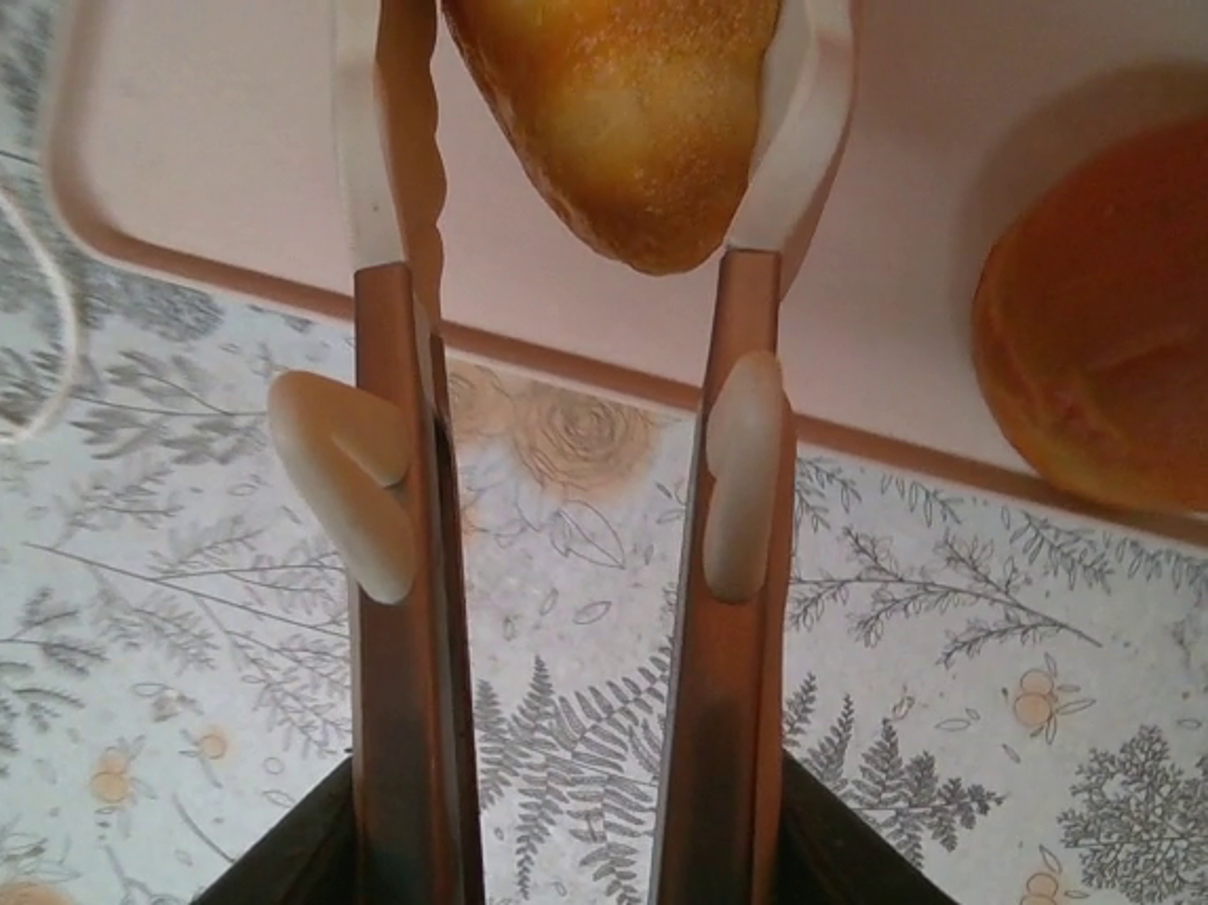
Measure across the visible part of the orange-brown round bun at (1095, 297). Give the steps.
True size ≈ 8.1 cm
Opposite edges: (1095, 159), (1095, 501)
Apparent size = 501 - 159 = 342 px
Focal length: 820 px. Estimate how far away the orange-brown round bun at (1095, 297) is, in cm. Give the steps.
Depth = focal length * true size / apparent size = 820 * 8.1 / 342 = 19.4 cm
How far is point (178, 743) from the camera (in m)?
0.27
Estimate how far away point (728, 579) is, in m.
0.08
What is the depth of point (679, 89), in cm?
10.9
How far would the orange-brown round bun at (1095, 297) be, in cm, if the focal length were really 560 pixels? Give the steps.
Depth = focal length * true size / apparent size = 560 * 8.1 / 342 = 13.3 cm
